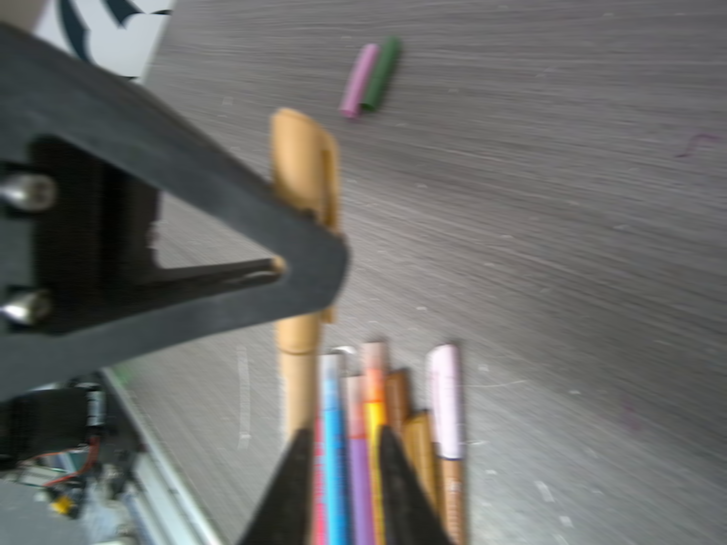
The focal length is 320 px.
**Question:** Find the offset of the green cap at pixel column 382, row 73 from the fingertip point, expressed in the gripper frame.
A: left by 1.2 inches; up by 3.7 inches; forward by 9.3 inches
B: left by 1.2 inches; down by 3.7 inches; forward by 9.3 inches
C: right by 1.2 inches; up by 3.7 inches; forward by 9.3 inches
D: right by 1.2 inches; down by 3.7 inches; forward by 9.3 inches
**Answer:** C

